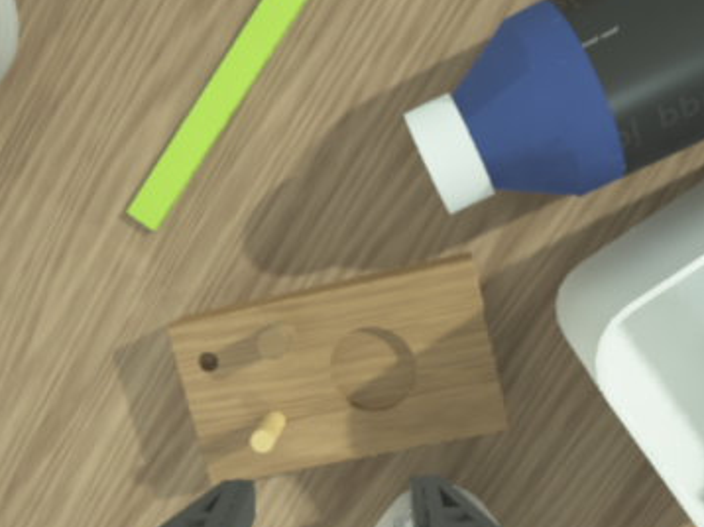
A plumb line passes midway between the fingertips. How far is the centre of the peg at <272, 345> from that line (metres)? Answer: 0.03 m
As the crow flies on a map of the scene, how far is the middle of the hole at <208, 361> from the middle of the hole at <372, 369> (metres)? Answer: 0.05 m
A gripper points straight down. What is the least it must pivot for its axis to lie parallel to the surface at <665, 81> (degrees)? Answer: 76°
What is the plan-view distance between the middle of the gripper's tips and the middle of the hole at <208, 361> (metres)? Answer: 0.05 m
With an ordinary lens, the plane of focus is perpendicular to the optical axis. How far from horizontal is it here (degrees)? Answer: 11°
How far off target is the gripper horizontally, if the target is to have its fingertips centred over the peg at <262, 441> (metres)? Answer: 0.03 m
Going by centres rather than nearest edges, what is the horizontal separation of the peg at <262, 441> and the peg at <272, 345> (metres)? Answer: 0.03 m
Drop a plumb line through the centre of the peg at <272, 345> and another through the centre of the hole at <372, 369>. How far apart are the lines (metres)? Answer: 0.03 m
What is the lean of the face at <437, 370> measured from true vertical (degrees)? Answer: 90°
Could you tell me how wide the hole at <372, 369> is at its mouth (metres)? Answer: 0.03 m
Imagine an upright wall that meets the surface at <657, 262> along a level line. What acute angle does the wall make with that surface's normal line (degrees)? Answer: 90°
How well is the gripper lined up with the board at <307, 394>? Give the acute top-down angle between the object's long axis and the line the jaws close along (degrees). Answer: 12°
